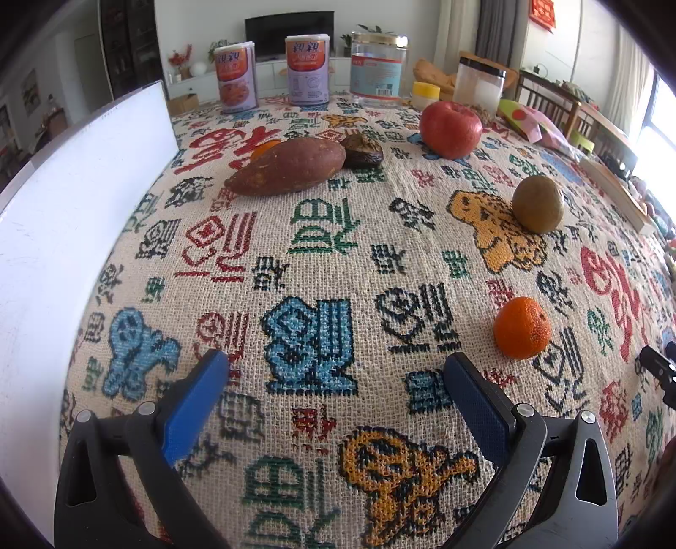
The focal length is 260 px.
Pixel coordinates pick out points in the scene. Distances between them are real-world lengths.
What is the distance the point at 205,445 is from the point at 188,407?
35mm

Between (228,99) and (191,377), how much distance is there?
40.6 centimetres

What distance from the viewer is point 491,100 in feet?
0.993

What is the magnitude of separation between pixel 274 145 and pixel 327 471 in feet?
0.691

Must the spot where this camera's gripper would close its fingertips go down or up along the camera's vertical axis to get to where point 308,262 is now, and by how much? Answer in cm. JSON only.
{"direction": "up", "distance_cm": 4.5}

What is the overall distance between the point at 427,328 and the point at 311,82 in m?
0.365

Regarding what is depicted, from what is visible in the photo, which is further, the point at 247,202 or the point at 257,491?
the point at 247,202

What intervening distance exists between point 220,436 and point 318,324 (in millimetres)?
71

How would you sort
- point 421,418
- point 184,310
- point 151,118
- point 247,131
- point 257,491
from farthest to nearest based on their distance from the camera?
point 247,131
point 151,118
point 184,310
point 421,418
point 257,491

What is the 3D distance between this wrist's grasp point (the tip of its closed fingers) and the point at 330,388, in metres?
0.028

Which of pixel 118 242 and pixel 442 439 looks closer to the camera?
pixel 442 439

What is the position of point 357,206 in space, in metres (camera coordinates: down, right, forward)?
(-0.051, 0.016, 0.178)

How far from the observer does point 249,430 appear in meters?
0.093

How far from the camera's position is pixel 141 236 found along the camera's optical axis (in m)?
0.162

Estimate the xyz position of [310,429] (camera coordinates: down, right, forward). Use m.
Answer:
(0.062, -0.010, 0.094)

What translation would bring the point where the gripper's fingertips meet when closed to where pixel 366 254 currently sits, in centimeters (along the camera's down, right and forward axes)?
(-4.9, 1.9, 2.1)

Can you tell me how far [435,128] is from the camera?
21.0cm

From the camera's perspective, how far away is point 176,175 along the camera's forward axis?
0.705 feet

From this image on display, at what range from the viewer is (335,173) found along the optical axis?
0.610ft

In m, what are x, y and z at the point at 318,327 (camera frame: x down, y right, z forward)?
(0.023, -0.008, 0.123)

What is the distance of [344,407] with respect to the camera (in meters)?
0.100

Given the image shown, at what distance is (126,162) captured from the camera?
159 millimetres

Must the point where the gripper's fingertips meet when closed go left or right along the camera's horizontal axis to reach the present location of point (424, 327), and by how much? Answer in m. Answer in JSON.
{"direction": "right", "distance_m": 0.044}

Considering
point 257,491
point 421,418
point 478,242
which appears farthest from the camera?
point 478,242

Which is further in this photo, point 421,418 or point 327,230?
point 327,230

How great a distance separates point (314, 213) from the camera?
0.173 meters

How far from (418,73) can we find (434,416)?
2.099 meters
